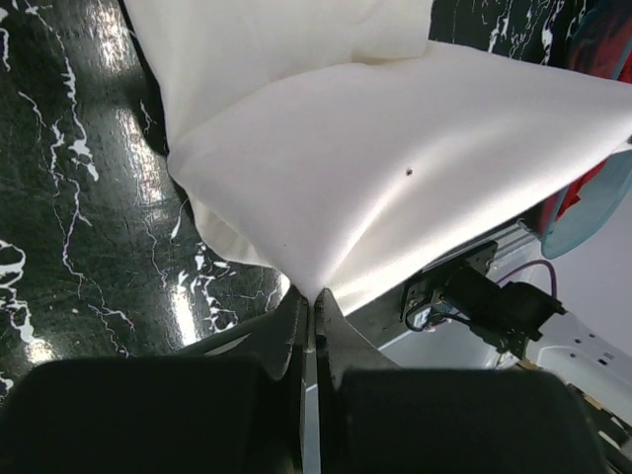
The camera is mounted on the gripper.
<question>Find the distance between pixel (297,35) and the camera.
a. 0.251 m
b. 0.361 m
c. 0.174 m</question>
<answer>a</answer>
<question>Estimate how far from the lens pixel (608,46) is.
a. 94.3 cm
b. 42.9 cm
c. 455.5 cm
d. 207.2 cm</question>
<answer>b</answer>
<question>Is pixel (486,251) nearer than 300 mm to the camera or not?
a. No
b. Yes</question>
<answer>a</answer>
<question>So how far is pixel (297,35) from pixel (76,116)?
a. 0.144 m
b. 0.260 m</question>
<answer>a</answer>
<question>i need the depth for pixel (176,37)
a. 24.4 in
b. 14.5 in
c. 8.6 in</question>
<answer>c</answer>
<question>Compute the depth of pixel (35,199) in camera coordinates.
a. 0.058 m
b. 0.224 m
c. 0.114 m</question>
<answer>b</answer>
